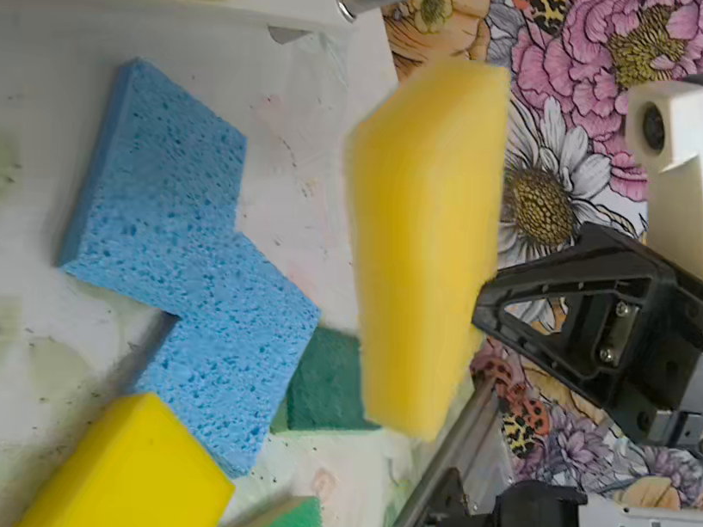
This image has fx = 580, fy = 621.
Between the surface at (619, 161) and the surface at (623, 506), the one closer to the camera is the surface at (623, 506).
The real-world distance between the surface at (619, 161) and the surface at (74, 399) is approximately twenty-five inches.
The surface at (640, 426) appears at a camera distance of nine inches.
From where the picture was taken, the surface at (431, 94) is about seven inches away.
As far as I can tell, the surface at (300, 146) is twenty inches from the camera.
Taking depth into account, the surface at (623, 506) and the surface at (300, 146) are sixteen inches apart.
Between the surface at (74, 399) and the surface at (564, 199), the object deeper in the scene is the surface at (564, 199).
